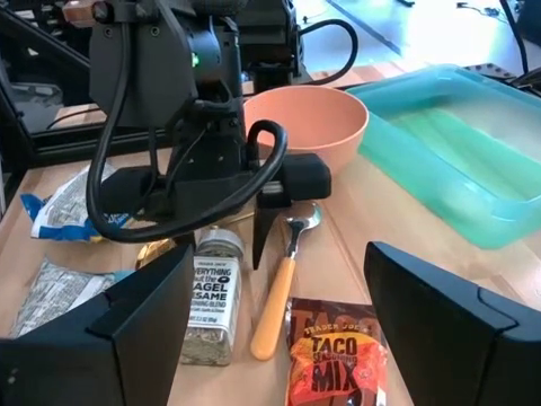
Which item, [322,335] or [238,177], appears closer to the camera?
[238,177]

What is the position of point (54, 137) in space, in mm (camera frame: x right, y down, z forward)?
(-316, -96, 519)

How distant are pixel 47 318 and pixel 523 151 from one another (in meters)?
0.543

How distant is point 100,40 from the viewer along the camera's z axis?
194mm

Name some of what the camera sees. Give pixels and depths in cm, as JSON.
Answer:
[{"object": "pink bowl", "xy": [306, 118], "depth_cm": 48.2}, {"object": "taco mix packet", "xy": [337, 361], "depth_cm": 25.9}, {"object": "jar", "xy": [210, 310], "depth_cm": 26.9}]

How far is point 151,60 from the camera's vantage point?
0.632 ft

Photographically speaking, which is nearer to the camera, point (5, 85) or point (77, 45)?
point (5, 85)

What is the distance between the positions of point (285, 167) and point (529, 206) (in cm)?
21.0

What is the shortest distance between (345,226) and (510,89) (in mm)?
287

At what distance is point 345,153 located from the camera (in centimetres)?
39.2

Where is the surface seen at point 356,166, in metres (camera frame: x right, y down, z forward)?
(0.107, -0.046, 0.465)

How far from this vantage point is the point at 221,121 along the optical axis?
262 millimetres

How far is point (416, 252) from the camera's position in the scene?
35.7 cm

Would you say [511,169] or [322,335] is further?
[511,169]

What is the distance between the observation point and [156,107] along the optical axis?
19.8cm

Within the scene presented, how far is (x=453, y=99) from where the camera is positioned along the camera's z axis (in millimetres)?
541

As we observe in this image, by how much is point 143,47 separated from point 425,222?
1.034 feet

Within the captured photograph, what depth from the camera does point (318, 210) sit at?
40.2 centimetres
